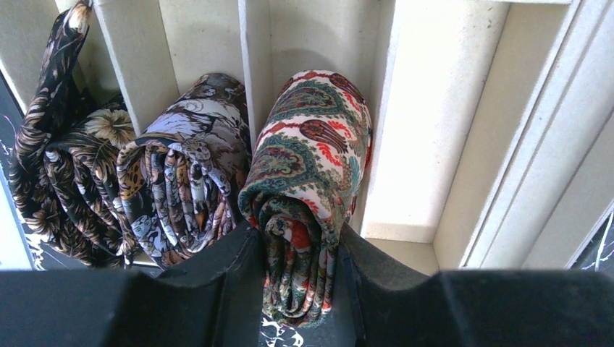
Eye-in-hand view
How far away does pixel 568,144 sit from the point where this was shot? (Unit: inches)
around 5 inches
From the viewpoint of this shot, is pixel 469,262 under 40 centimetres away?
yes
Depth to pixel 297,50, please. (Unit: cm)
around 16 centimetres
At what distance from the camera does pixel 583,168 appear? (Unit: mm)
around 135 millimetres
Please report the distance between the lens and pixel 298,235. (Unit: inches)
around 4 inches
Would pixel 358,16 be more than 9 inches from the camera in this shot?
no
